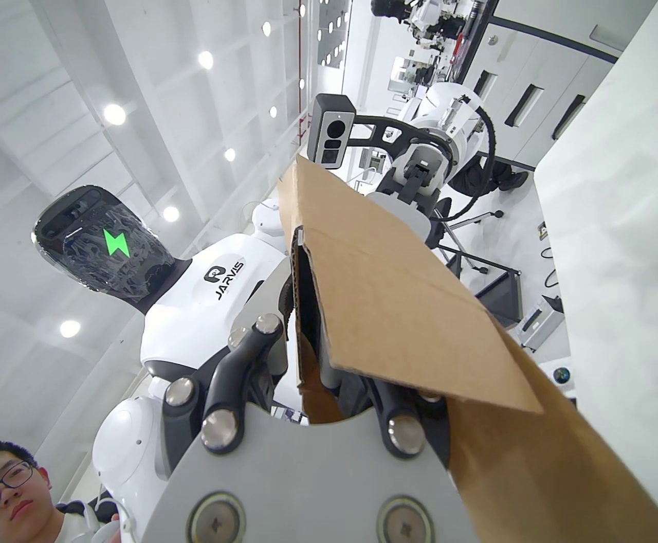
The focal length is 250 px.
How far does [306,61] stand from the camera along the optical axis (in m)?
5.49

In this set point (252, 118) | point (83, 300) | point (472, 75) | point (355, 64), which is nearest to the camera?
point (472, 75)

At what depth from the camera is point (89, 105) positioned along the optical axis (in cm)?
277.4

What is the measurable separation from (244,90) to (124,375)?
5.25 m

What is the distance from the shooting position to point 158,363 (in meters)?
0.37

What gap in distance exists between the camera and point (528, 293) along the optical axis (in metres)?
1.27

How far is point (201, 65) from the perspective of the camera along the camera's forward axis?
3.53 m

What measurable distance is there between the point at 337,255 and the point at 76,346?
4.69m

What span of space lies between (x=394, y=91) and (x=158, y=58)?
4.52 metres

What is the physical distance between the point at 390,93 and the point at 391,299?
6720 millimetres

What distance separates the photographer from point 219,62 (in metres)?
3.75

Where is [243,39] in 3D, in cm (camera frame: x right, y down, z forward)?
(-122.1, -381.5, 394.6)

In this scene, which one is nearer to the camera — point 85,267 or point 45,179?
point 85,267

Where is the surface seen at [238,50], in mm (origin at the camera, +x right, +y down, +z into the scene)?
(-1306, -3648, 3987)

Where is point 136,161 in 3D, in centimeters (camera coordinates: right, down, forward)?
(-253.8, -148.2, 340.7)

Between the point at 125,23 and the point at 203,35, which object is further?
the point at 203,35

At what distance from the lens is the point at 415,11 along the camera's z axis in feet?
4.58

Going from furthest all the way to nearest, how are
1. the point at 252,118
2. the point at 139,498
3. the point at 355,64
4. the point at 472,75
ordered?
the point at 355,64
the point at 252,118
the point at 472,75
the point at 139,498

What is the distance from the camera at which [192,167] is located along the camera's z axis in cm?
396.5

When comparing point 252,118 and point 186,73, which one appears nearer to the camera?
point 186,73

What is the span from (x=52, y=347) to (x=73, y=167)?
2.29 meters

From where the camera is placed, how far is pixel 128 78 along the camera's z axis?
9.471ft

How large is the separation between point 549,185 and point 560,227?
0.371ft
